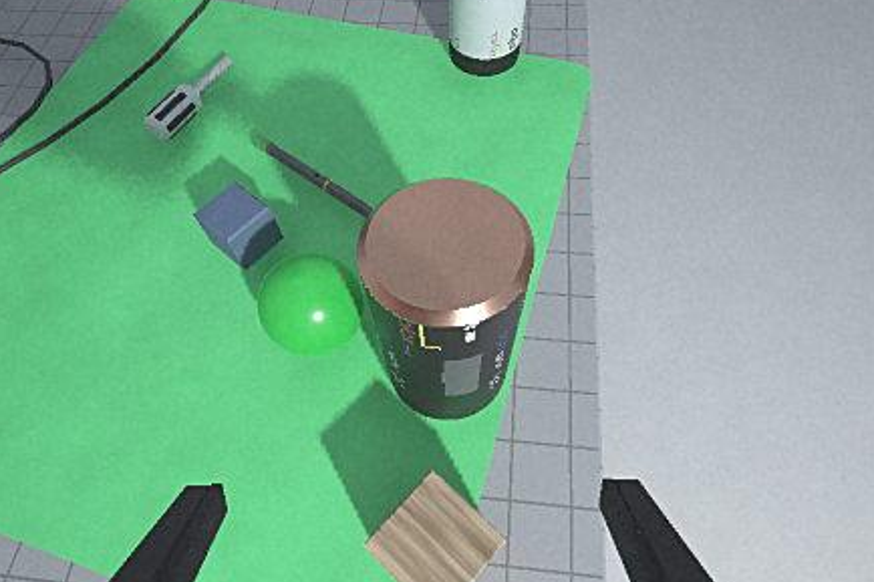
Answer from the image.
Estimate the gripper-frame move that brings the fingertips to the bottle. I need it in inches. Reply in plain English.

To touch the bottle, the robot must shift its gripper 1.7 inches right, 5.2 inches up and 12.7 inches forward.

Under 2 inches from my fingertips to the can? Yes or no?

No

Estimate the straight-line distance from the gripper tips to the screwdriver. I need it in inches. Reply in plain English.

The separation between the fingertips and the screwdriver measures 14.7 inches.

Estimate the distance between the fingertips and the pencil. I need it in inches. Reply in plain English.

The straight-line distance between the gripper tips and the pencil is 11.4 inches.

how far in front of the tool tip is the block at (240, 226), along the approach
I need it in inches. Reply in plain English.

The block at (240, 226) lies ahead of the gripper tips, along the gripper axis, by 8.7 inches.

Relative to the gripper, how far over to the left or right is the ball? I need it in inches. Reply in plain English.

Compared with the fingertips, the ball sits off to the side by 2.1 inches left.

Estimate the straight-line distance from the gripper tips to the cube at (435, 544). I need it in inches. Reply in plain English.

The cube at (435, 544) is located 4.9 inches from the end effector's fingertips.

